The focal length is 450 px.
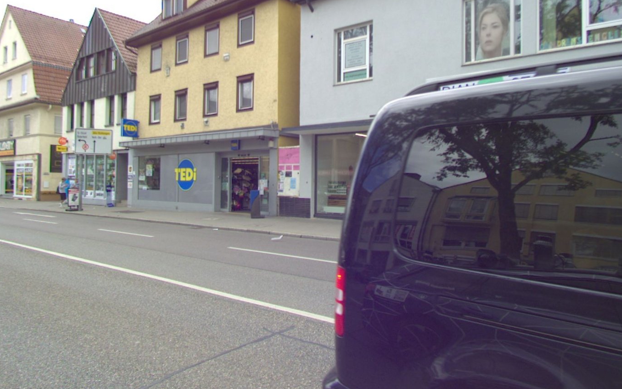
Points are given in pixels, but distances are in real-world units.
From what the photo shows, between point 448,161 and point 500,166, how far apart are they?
7.0 inches

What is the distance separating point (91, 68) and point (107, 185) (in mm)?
7419

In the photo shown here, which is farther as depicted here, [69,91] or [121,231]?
[69,91]

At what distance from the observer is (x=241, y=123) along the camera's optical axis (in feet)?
61.8

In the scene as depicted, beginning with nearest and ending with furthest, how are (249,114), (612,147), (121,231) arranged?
(612,147) < (121,231) < (249,114)

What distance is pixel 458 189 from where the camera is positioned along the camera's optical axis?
1.74m

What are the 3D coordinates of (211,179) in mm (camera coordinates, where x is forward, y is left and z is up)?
(20040, 4433, 644)

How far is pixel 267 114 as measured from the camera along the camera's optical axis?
58.8 feet

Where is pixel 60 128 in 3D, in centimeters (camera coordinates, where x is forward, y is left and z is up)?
(3286, 1885, 474)

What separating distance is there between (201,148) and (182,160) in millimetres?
1504

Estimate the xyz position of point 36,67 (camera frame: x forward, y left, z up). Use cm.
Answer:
(3196, 2026, 908)

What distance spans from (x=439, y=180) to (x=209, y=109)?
19756mm

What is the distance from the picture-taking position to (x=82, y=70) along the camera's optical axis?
28171 mm

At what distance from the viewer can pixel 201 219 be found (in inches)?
688

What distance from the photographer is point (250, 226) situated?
14905 millimetres

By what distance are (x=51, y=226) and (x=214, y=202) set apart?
22.5 feet

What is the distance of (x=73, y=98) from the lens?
28286 mm

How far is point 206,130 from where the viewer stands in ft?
66.4

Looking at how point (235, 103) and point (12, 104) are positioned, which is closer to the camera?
point (235, 103)

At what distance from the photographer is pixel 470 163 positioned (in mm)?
1697

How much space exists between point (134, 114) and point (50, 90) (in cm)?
1323

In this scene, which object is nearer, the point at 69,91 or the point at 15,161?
the point at 69,91

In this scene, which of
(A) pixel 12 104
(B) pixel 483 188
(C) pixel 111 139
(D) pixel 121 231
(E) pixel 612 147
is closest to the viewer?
(E) pixel 612 147
